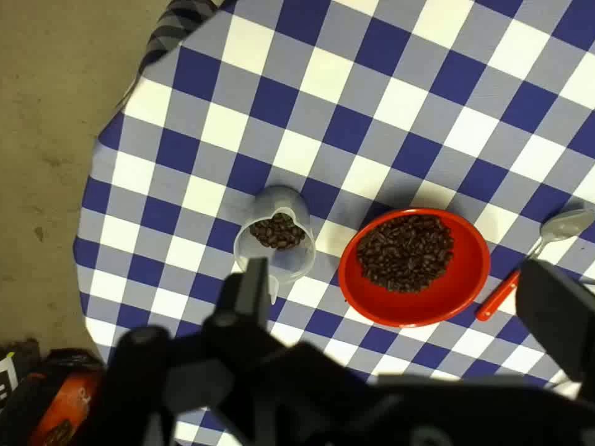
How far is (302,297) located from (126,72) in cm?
91.5

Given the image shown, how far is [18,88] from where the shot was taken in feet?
4.035

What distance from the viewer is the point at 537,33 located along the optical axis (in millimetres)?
421

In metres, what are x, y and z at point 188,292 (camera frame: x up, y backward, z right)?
(-0.090, -0.592, -0.141)

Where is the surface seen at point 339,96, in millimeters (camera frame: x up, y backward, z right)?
(127, -459, 42)

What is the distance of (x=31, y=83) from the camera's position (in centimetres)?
122.2

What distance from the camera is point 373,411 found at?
7.8 cm

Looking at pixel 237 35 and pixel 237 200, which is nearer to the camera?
pixel 237 35

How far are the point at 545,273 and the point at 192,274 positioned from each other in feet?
1.600

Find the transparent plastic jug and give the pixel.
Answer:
[286,259]

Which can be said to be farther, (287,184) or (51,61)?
(51,61)

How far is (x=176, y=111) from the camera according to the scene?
1.559 ft

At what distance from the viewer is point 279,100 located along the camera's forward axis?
18.25 inches

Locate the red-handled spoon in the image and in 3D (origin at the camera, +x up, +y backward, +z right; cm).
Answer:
(559,228), at (-0.6, -50.7, 29.4)

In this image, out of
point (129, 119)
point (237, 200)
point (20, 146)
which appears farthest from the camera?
point (20, 146)

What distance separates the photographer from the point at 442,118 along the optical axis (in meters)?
0.464

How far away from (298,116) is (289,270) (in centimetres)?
16.6

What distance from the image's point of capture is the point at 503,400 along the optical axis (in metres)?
0.091

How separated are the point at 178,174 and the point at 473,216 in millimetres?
337
